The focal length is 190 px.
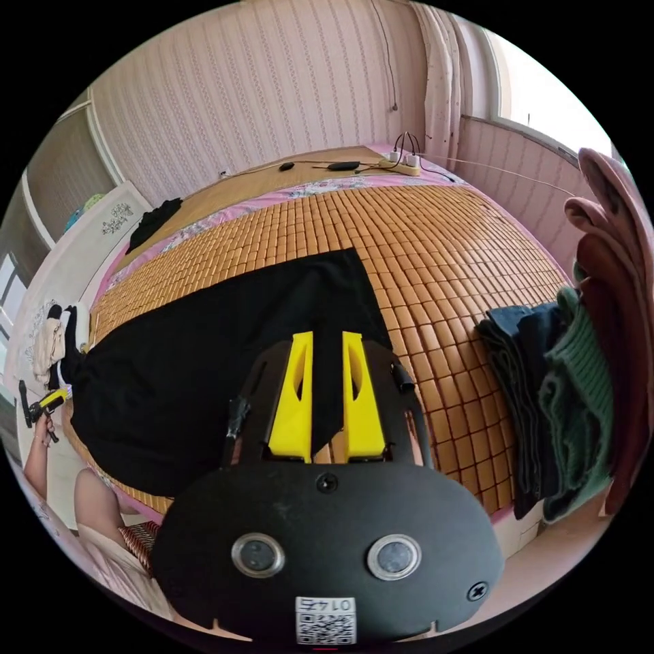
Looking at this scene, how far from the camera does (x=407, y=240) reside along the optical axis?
35.1 centimetres

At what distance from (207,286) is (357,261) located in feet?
1.11

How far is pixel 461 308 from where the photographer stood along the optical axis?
0.26 meters

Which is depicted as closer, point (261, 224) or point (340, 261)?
point (340, 261)

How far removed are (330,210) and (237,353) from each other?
433mm

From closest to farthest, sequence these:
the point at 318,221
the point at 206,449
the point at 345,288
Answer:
the point at 206,449 → the point at 345,288 → the point at 318,221

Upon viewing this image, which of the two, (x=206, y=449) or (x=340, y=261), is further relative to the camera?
(x=340, y=261)

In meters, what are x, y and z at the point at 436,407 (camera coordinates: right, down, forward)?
(0.127, 0.087, 0.198)

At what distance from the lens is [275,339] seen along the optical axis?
0.27m

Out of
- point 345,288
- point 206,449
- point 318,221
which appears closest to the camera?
point 206,449

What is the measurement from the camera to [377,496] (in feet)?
0.13

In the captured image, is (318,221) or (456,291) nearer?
(456,291)

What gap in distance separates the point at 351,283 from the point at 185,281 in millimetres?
437

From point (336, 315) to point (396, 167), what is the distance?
78.4cm

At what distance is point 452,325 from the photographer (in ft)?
0.80

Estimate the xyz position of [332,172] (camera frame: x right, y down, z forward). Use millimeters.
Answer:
(11, -705, 669)

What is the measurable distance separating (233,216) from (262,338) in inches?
23.24

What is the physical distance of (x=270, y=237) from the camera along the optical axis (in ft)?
1.43

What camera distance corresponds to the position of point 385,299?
0.939ft

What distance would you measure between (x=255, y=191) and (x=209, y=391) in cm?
87.4

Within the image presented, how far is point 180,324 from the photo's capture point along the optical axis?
0.33 metres

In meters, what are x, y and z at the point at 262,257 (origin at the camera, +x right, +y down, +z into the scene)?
(-0.150, -0.169, 0.395)

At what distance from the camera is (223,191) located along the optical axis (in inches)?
33.41
